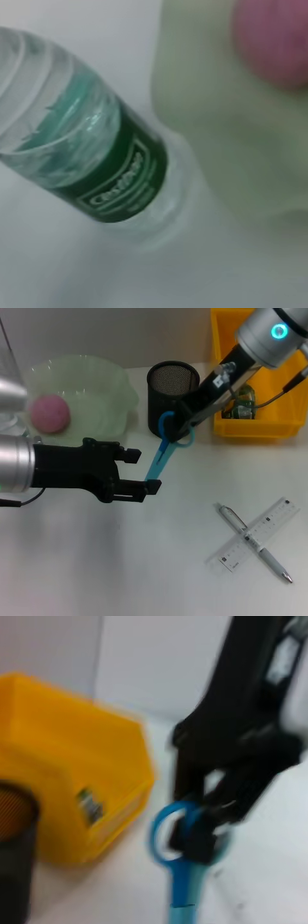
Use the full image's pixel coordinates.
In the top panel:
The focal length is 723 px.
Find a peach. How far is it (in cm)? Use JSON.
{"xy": [300, 17], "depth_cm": 34.4}
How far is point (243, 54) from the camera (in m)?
0.369
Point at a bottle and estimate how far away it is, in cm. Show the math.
Position in the image: (55, 124)
Endpoints: (1, 163), (81, 61)
Size in pixels = √((81 − 1)² + (163 − 61)²) = 130 px
True size ≈ 5.8 cm
Depth = focal length × true size / size in pixels = 723 × 5.8 / 130 = 32.3 cm
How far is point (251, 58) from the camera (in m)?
0.365
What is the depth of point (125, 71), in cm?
45.5
